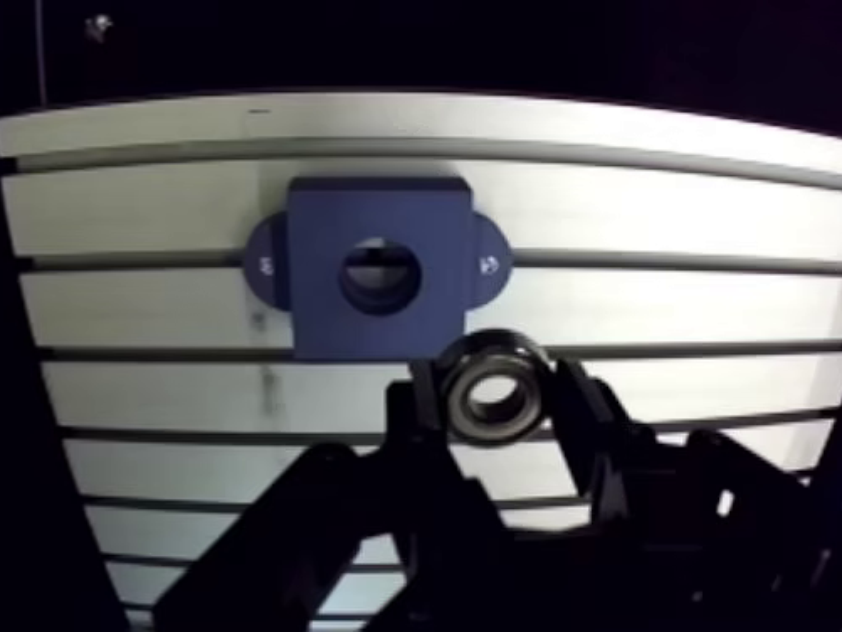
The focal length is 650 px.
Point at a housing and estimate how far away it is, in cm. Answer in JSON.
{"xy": [320, 278], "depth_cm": 26.6}
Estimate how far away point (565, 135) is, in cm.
26.8
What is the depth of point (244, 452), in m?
0.34
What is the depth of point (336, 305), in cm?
27.1
